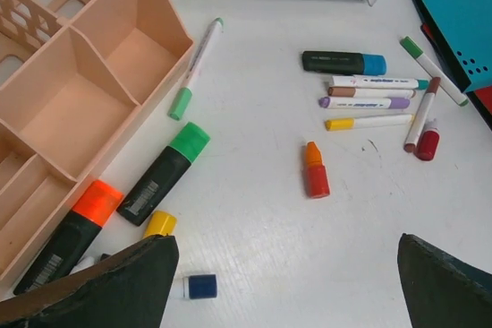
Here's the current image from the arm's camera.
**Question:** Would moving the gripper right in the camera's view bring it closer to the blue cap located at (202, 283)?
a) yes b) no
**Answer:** b)

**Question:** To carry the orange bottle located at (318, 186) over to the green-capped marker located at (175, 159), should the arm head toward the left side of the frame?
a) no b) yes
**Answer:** b)

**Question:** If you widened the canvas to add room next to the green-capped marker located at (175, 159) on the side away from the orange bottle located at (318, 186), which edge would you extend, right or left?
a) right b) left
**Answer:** b)

